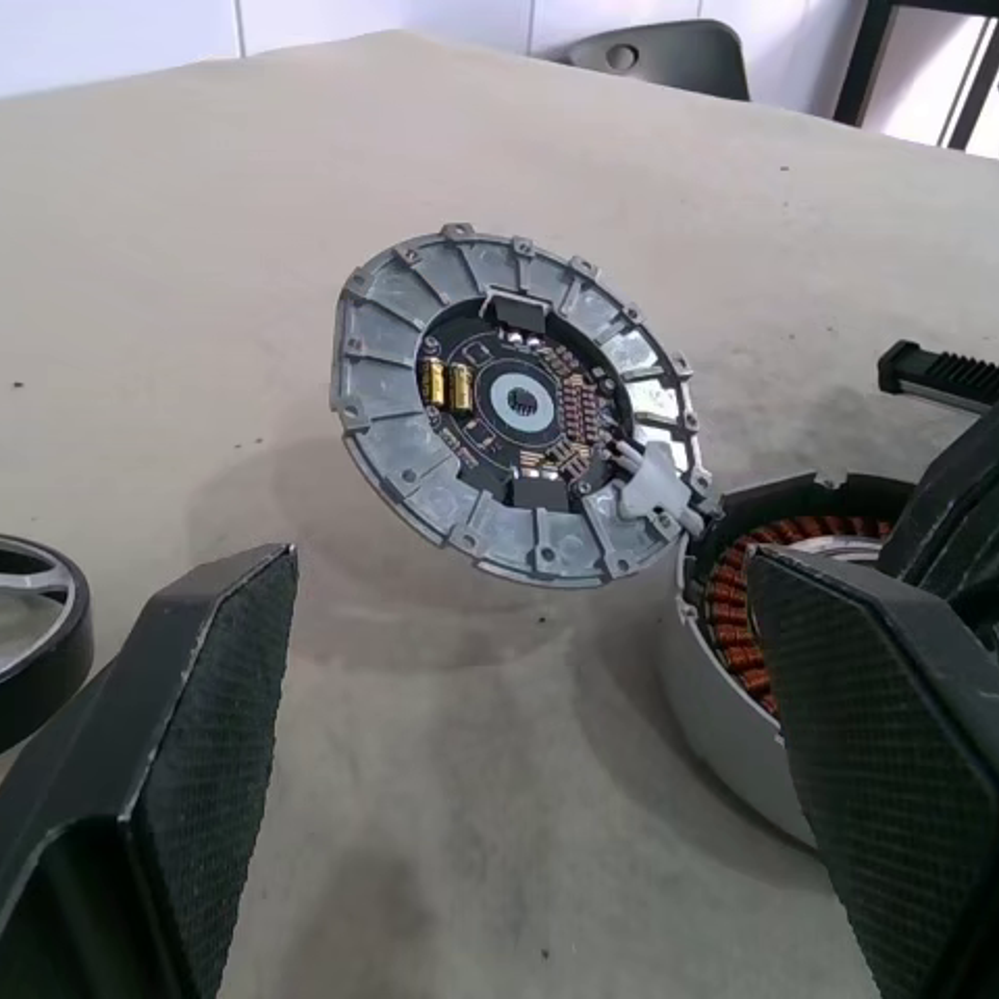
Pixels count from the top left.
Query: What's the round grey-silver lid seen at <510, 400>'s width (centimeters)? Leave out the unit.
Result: 8.7
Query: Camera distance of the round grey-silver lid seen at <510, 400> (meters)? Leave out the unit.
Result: 0.181
